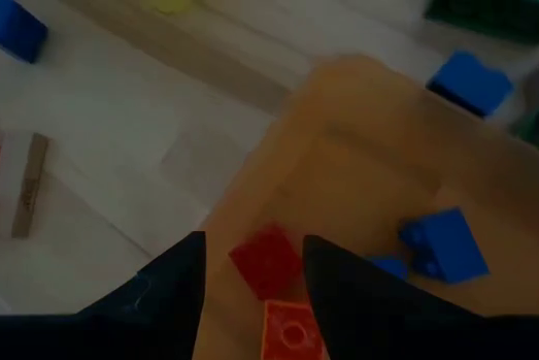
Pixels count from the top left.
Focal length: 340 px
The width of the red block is 3 cm.
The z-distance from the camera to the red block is 18 cm.
